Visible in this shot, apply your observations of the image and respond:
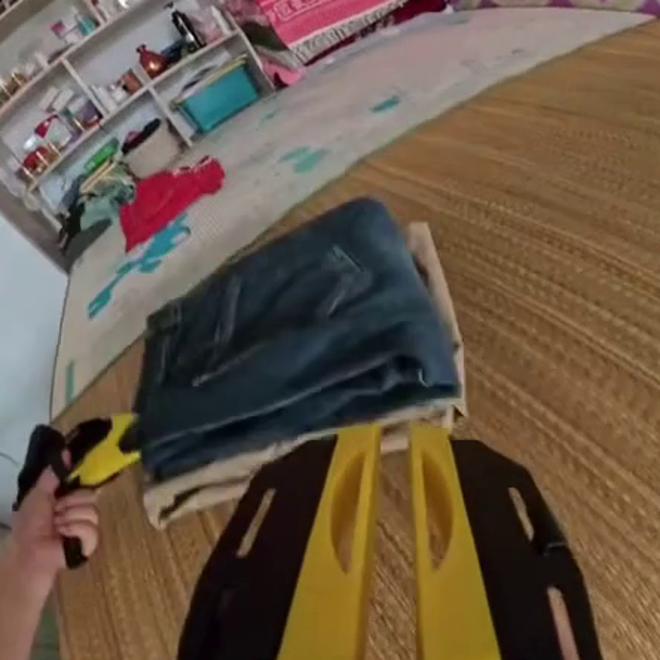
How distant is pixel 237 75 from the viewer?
2357mm

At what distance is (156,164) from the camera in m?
2.43

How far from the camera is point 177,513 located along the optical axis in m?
0.52

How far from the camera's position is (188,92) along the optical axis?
2333mm

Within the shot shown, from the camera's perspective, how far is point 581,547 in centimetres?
27.7
